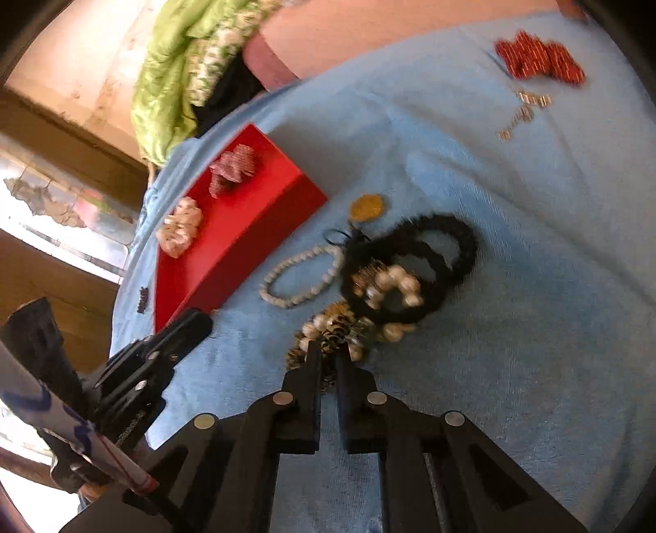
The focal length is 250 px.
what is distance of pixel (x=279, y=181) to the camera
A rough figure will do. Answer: About 25 centimeters.
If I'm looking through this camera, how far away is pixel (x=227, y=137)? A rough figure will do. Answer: About 45 centimeters.
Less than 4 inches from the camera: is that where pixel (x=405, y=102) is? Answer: No.
